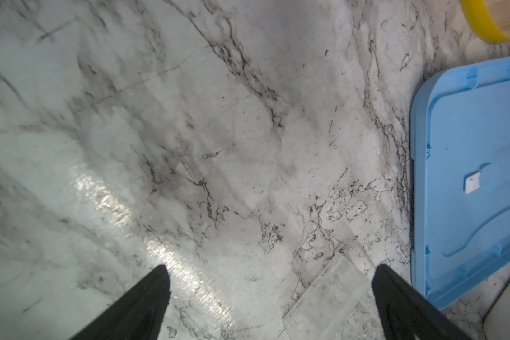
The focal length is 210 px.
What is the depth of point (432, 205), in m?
0.22
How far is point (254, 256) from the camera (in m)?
0.16
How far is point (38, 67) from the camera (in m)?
0.10
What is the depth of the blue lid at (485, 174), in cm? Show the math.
Real size ≈ 24.8 cm
Edge pixels: (485, 62), (485, 278)
Size in the image = 278 - 62 = 216 px
Distance from the camera = focal length * real size / size in the image = 210 * 24.8 / 216 = 24.1 cm
